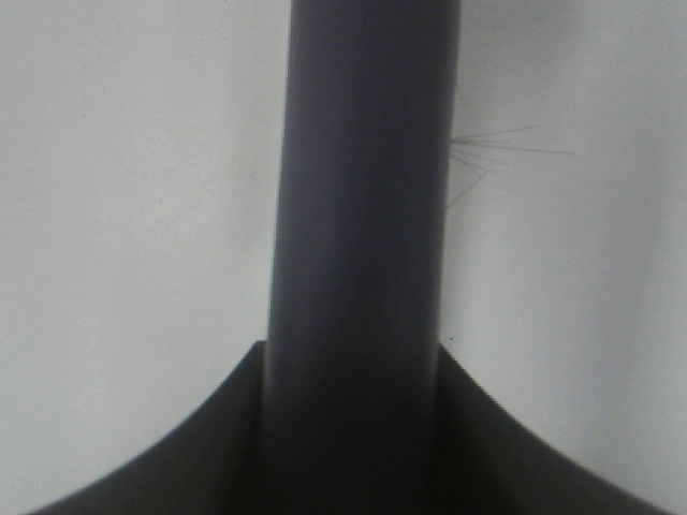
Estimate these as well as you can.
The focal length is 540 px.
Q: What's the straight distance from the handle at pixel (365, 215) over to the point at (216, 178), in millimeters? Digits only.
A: 145
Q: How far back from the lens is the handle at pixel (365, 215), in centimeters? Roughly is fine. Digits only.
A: 9
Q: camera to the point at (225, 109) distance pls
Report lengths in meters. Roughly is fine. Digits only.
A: 0.22
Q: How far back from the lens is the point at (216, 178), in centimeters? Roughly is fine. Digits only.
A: 22
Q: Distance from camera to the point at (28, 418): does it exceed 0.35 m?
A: nope
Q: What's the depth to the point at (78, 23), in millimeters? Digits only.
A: 207
